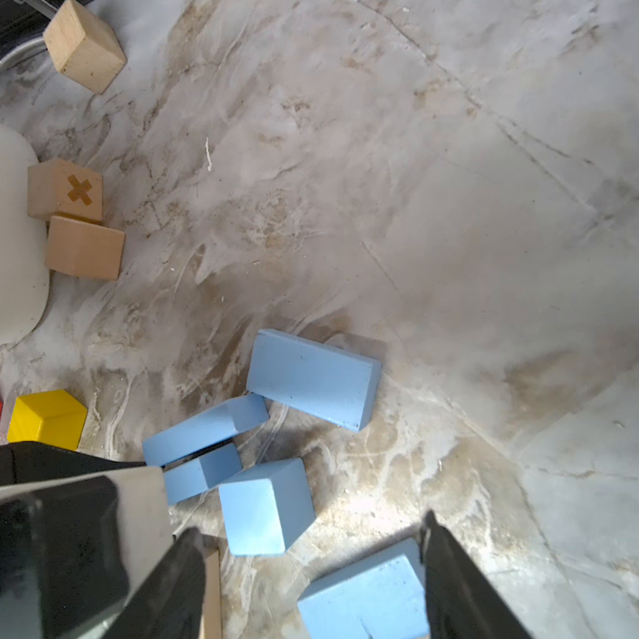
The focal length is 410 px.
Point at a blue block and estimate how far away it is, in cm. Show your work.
Position in the image: (321, 380)
Edges: (251, 360), (374, 398)
Size in the image = √((374 − 251)² + (398 − 360)²) = 129 px
Physical size ≈ 6.2 cm
Distance from the camera = focal length × physical size / size in the image = 410 × 6.2 / 129 = 19.7 cm
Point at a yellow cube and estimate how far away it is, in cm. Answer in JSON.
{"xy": [50, 415], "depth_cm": 25.2}
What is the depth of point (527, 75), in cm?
16.4
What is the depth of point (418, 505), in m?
0.179
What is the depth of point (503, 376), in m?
0.166
